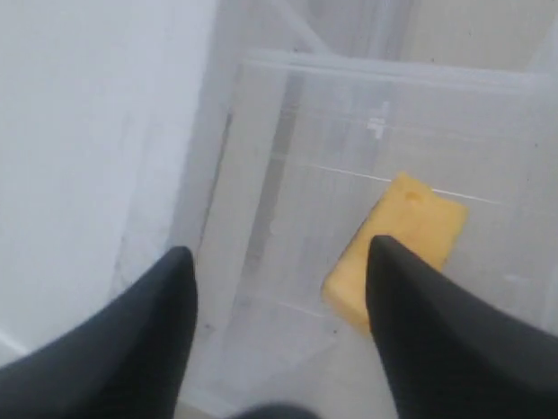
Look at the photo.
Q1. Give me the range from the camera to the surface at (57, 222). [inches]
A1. Roughly 7.0 inches from the viewpoint.

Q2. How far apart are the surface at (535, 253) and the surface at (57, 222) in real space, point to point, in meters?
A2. I'd say 0.298 meters.

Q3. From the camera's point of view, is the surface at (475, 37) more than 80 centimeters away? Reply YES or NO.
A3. NO

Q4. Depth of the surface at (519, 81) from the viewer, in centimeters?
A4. Approximately 32.5 centimeters.

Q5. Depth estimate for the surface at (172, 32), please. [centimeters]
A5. 16.2 centimeters.

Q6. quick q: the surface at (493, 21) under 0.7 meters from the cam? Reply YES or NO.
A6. YES

